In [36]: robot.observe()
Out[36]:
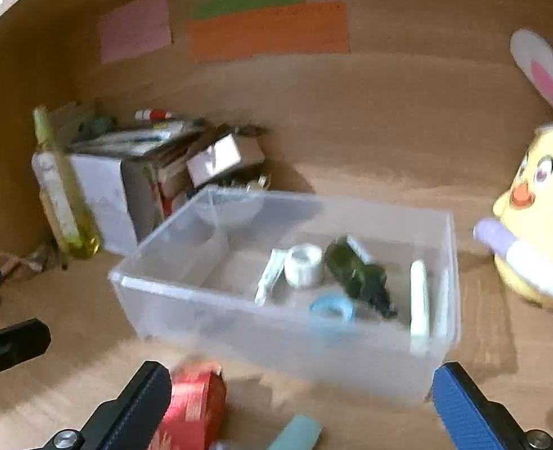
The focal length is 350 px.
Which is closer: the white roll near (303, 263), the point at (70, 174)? the white roll near (303, 263)
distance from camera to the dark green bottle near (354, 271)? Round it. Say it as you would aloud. twenty-nine centimetres
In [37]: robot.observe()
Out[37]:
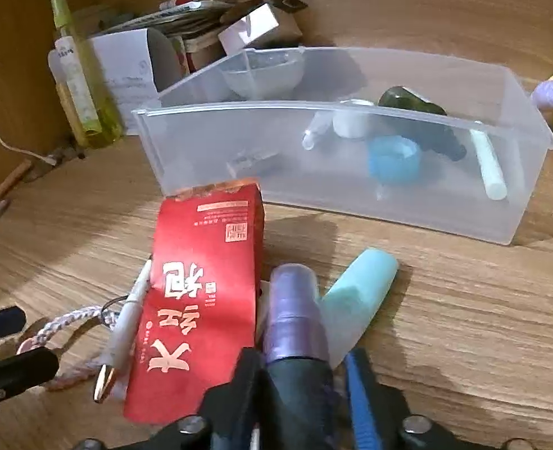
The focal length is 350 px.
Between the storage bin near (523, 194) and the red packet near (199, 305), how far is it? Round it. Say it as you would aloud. seventeen centimetres
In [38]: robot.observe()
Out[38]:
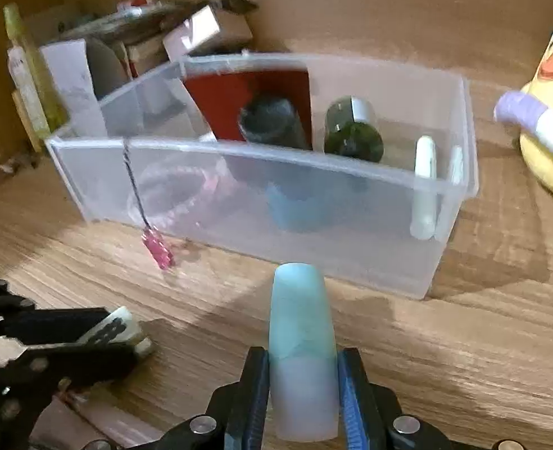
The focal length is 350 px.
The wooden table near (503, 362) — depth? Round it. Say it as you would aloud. thirteen centimetres
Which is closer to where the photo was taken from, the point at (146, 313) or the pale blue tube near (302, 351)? the pale blue tube near (302, 351)
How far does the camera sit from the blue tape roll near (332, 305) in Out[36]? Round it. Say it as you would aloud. twenty-eight centimetres
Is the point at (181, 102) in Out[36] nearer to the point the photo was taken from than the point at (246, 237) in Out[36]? no
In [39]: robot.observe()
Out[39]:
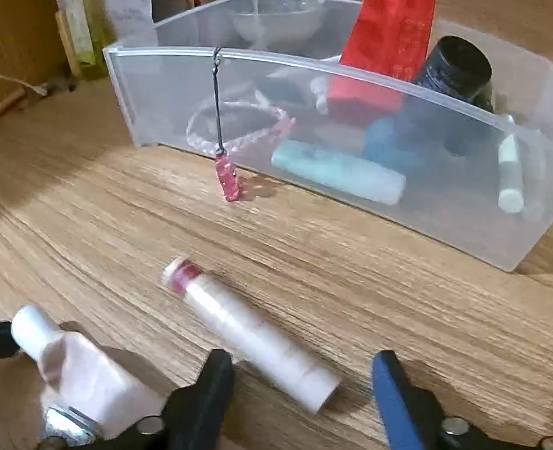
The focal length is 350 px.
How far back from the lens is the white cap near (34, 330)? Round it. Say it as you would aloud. eleven centimetres
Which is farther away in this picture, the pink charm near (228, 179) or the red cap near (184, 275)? the pink charm
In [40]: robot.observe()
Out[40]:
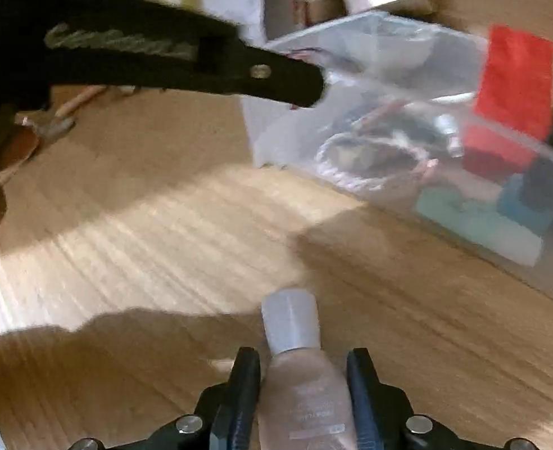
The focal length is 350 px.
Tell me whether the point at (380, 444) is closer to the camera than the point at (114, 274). yes
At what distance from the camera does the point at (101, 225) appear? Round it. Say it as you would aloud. twenty-two centimetres
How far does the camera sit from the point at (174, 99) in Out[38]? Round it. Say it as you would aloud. thirty-one centimetres
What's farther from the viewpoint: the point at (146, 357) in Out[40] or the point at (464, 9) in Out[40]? the point at (464, 9) in Out[40]
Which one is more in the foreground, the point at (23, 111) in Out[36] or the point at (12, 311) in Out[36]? the point at (12, 311) in Out[36]
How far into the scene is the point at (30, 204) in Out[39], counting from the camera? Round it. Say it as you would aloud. twenty-one centimetres
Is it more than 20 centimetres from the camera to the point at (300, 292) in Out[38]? no
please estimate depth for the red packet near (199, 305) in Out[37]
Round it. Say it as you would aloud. fifteen centimetres
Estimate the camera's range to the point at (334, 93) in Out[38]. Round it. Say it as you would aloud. twenty-seven centimetres
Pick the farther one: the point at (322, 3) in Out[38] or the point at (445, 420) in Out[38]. the point at (322, 3) in Out[38]
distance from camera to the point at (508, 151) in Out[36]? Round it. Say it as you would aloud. thirty-three centimetres
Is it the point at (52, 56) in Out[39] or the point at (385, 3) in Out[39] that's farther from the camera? the point at (52, 56) in Out[39]
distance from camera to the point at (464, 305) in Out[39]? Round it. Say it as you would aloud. thirteen centimetres
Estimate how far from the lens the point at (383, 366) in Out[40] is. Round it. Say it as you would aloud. thirteen centimetres
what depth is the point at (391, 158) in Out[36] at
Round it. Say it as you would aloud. forty centimetres
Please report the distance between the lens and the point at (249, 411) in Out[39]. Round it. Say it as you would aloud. eleven centimetres
